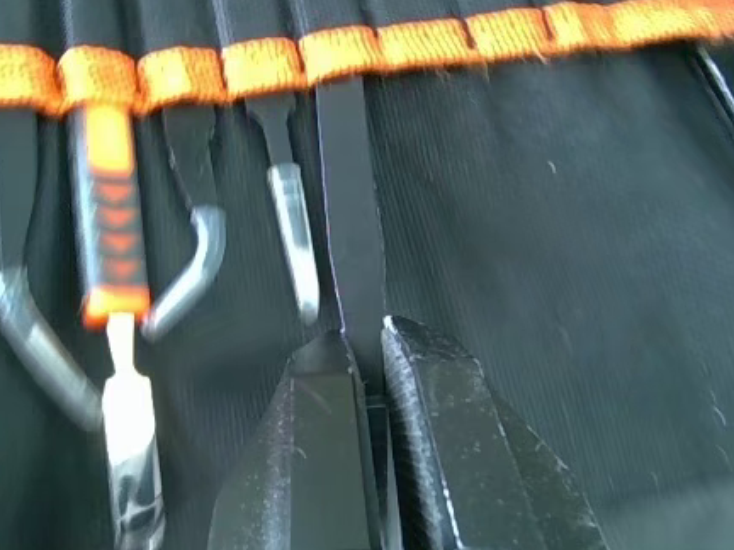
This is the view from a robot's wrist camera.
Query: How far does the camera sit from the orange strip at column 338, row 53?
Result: 0.119m
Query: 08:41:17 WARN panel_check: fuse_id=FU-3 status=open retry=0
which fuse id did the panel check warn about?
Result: The log line gives the fuse id as FU-3.
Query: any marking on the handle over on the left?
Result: Yes, there's a column of small downward-pointing orange triangles on it.
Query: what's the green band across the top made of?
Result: Band's orange, not green; looks like woven fabric
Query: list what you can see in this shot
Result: slim hand tools, stitched strap, dark fabric, gripper jaws
